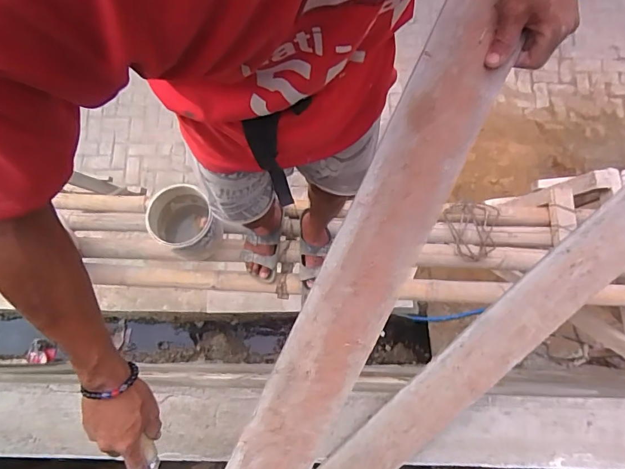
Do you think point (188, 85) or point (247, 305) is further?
point (247, 305)

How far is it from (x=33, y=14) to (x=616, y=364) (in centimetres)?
283.2

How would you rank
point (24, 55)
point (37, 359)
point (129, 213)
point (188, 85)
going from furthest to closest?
point (37, 359) > point (129, 213) > point (188, 85) > point (24, 55)

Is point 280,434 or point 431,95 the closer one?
point 431,95

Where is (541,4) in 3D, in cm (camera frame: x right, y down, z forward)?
(22.3, -22.5, 44.0)

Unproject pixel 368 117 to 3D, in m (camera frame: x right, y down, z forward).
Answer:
(0.079, -0.166, 0.632)

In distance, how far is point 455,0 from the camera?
46.8 cm

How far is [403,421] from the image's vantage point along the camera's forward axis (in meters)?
0.745

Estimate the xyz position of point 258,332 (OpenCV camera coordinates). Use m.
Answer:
(-0.356, 0.645, 2.905)

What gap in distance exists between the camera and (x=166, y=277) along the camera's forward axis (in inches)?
52.31

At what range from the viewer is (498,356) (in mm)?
717

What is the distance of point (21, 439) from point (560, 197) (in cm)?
144.8

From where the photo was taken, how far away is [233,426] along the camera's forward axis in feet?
2.602

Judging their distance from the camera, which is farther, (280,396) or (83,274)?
(280,396)

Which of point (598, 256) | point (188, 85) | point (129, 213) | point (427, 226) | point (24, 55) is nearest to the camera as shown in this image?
point (24, 55)

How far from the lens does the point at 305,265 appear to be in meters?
1.297

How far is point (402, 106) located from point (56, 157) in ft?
1.121

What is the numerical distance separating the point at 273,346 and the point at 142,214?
170.9 cm

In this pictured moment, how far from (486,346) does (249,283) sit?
75.1 cm

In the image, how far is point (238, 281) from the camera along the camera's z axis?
1308 mm

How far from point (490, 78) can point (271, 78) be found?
0.244 metres

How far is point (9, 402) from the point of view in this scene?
0.785m

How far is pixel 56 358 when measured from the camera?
2408 millimetres
